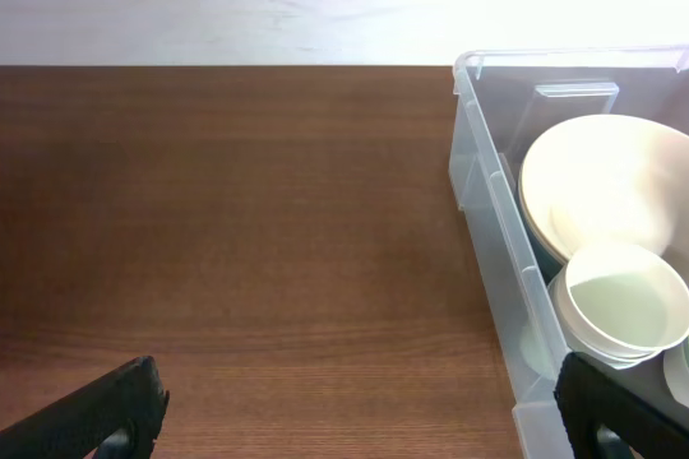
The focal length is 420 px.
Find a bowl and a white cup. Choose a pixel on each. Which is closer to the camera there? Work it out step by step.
Bowl: pixel (625, 184), depth ≈ 43.9 cm
White cup: pixel (620, 293), depth ≈ 27.5 cm
Compare the depths: 27.5 < 43.9
Closer to the camera: white cup
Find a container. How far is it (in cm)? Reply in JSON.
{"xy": [683, 84], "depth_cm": 42.8}
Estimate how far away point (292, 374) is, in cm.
35.7
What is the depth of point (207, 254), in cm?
42.1
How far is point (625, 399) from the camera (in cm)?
7.2
